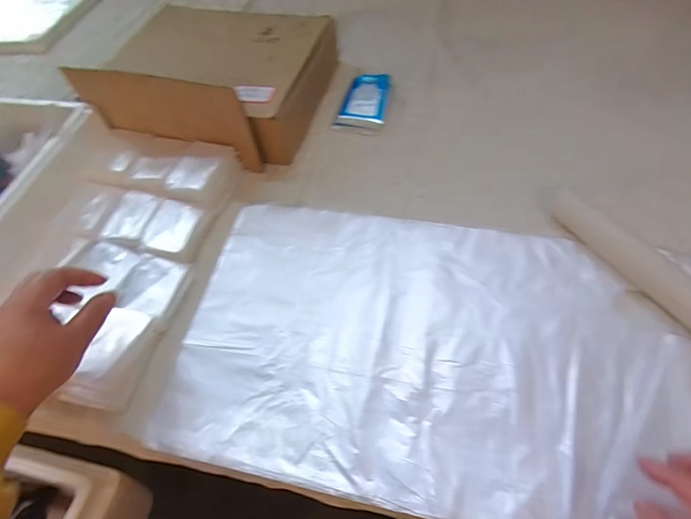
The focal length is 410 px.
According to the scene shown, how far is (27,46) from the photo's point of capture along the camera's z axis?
32.21 inches

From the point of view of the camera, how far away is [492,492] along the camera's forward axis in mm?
347

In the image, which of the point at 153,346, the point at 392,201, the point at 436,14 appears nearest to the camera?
the point at 153,346

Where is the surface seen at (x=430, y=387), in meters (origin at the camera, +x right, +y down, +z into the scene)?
(0.083, 0.123, 0.399)

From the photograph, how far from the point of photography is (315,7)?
2.673ft

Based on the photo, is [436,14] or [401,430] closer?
[401,430]

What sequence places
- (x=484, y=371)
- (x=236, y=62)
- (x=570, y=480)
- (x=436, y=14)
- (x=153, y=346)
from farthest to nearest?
(x=436, y=14) > (x=236, y=62) > (x=153, y=346) > (x=484, y=371) > (x=570, y=480)

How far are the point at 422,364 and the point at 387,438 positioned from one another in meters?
0.077

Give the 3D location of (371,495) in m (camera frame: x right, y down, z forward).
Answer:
(0.022, 0.201, 0.354)

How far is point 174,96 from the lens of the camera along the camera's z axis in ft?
1.703

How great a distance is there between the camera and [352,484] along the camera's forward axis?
0.360 meters

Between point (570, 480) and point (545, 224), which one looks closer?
point (570, 480)

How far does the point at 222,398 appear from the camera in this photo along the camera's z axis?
16.45 inches

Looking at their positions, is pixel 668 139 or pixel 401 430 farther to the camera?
pixel 668 139

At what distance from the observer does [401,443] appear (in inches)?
14.75

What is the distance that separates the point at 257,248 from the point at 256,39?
13.33 inches

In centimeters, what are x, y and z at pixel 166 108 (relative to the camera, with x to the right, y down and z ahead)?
(-23.2, -19.6, 54.1)

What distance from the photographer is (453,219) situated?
505mm

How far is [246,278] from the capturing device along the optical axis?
490mm

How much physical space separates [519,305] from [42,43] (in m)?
0.979

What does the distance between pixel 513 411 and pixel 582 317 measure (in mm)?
126

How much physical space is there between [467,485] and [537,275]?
0.749 feet

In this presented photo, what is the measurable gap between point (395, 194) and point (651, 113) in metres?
0.384
